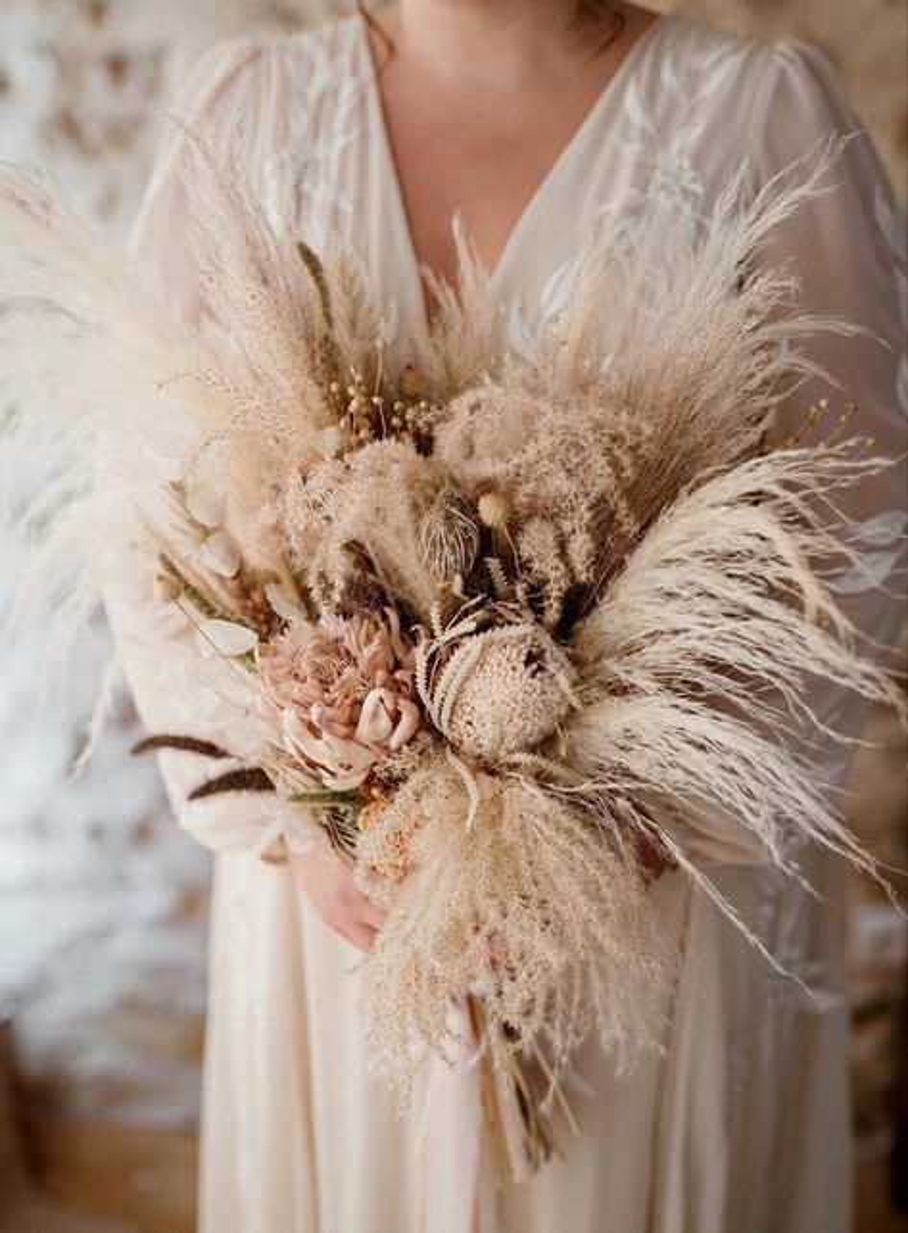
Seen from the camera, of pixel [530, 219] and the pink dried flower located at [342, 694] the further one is pixel [530, 219].
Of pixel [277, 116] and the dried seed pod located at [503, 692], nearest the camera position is the dried seed pod located at [503, 692].
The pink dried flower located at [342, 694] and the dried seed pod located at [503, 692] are 0.095 meters apart.
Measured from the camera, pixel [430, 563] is 0.934 meters away.
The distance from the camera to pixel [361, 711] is 0.938 meters.
